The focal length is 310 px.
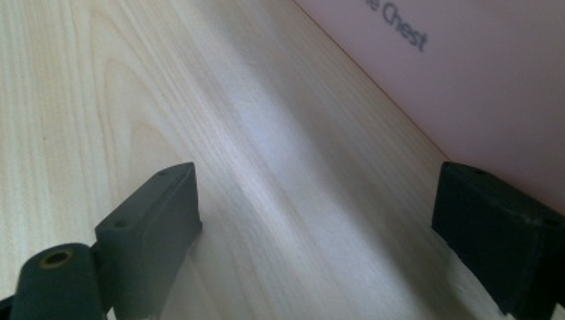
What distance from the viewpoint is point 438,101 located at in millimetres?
107

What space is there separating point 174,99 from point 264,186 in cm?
5.6

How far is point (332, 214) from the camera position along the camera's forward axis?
105mm

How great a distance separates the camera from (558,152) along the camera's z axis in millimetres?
70

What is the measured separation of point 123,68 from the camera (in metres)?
0.141

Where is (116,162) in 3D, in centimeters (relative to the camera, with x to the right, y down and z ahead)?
(-6.3, 0.1, 11.7)

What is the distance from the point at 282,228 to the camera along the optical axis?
103 mm

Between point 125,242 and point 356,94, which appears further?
point 356,94

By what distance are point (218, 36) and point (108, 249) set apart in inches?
4.68

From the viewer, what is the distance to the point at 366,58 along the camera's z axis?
0.132m

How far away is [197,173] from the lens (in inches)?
4.48

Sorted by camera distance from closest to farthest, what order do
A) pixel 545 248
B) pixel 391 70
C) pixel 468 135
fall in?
pixel 545 248
pixel 468 135
pixel 391 70

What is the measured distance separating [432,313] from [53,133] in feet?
0.497

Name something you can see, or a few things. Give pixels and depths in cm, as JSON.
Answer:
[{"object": "pink box", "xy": [483, 84], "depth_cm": 8.9}]

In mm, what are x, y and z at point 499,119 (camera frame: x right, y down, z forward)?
(56, -10, 78)

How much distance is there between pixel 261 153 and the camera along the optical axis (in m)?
0.117

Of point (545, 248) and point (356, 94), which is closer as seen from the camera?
point (545, 248)

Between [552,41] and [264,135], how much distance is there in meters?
0.088
